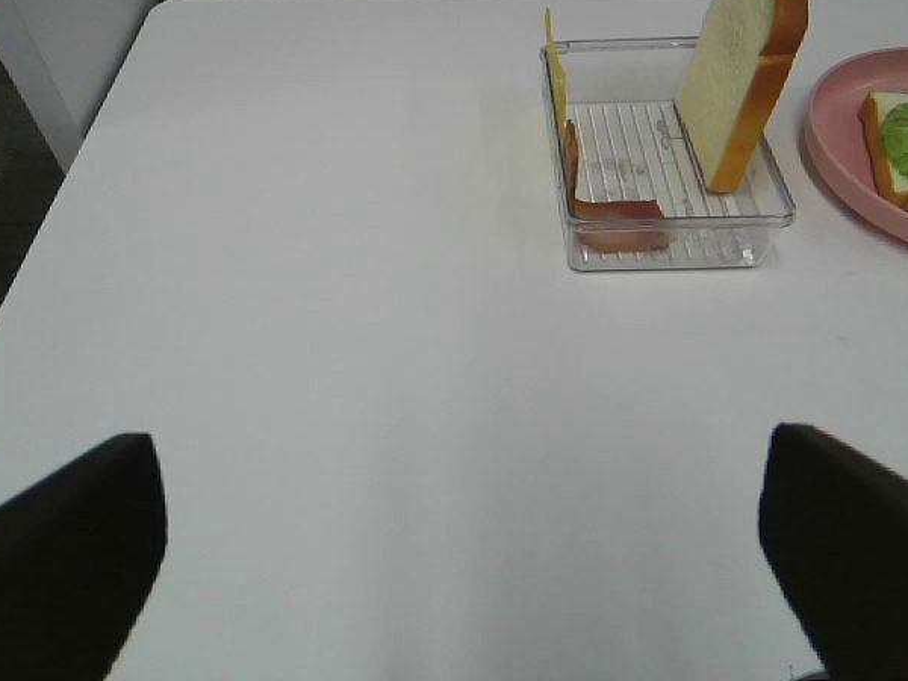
Q1. Distance from the jaw tips to the top bread slice at pixel <755, 23> along the approach axis?
A1. 37.0 cm from the fingertips.

Q2. Would a move to the left bring the gripper in line with the top bread slice at pixel <755, 23>?
A2. No.

Q3. In the camera's picture, would you move the gripper up or down to point at the top bread slice at pixel <755, 23>?
A3. In the picture, up.

